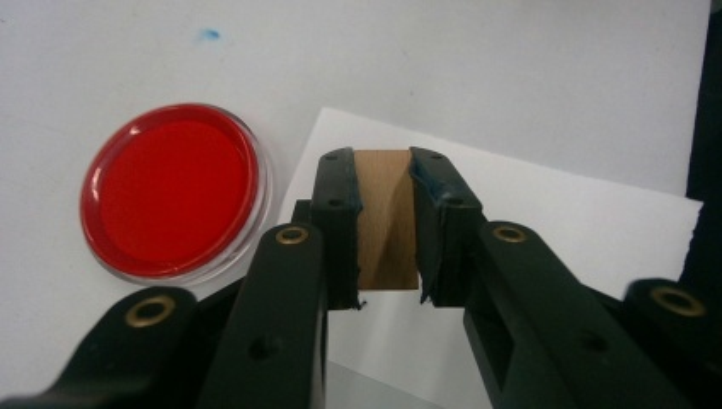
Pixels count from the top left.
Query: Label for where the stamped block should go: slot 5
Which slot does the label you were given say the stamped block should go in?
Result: The label says the stamped block should go in slot 5.
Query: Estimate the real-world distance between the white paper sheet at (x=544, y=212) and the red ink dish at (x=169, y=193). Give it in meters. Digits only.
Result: 0.151
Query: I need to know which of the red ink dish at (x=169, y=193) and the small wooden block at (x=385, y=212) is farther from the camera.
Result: red ink dish
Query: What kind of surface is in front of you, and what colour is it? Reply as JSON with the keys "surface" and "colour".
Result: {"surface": "flat tabletop", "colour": "white"}
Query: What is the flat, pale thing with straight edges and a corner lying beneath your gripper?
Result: A sheet of white paper
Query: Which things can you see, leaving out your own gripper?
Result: Red round dish, wooden block, white paper
